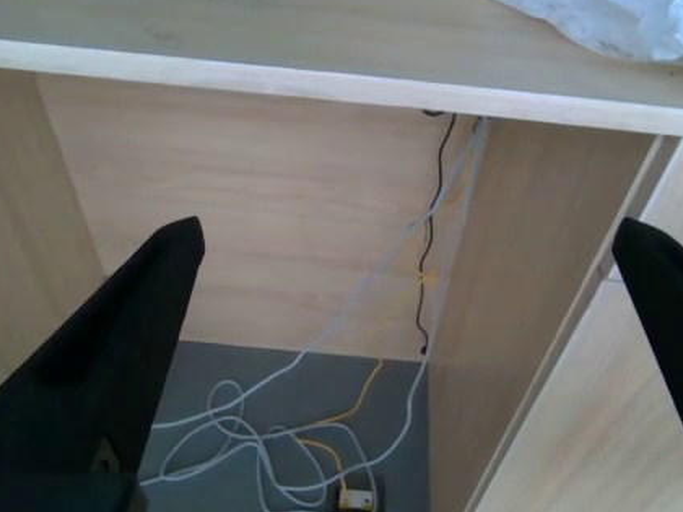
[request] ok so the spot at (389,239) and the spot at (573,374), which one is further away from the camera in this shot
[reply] spot at (389,239)
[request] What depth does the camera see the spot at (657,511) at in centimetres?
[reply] 70.1
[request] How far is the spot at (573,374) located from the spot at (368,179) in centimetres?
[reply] 54.0
